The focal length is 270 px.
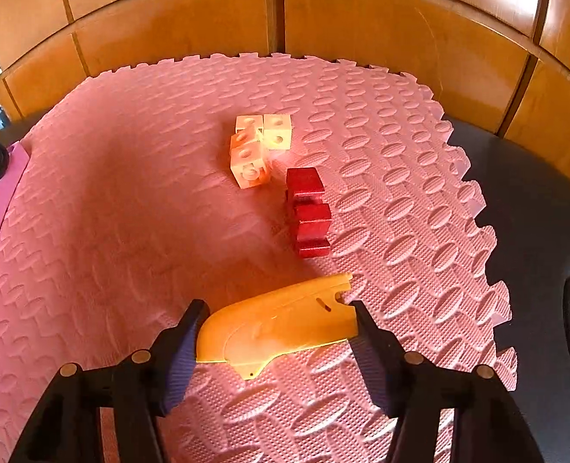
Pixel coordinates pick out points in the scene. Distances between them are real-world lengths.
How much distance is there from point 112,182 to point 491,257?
287mm

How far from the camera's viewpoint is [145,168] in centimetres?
18.1

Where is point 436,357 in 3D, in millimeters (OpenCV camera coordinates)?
(79, 64, 109)

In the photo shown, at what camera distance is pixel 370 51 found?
0.29 meters

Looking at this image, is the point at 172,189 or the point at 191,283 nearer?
the point at 191,283

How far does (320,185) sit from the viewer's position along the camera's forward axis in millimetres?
128

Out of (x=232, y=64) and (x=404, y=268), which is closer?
(x=404, y=268)

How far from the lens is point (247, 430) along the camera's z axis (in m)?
0.09

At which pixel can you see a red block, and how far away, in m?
(308, 212), 0.120 m

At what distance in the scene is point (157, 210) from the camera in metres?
0.16

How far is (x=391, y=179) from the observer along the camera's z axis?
0.18 meters

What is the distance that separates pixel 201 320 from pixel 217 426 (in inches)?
2.02

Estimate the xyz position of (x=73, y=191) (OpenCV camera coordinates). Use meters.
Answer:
(-0.178, -0.035, 0.170)

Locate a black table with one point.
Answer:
(540, 235)

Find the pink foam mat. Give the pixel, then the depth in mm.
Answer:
(111, 235), 147 mm

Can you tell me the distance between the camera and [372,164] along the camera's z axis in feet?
0.61

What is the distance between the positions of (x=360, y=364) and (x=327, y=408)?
2.8 centimetres

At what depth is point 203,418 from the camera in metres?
0.09

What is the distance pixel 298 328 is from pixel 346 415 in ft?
0.17
